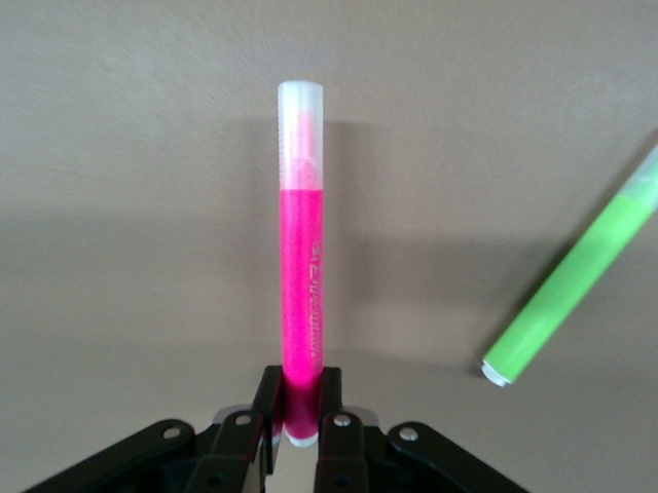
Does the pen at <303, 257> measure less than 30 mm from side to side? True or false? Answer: True
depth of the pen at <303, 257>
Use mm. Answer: ~139 mm
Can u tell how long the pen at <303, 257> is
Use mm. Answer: ~132 mm
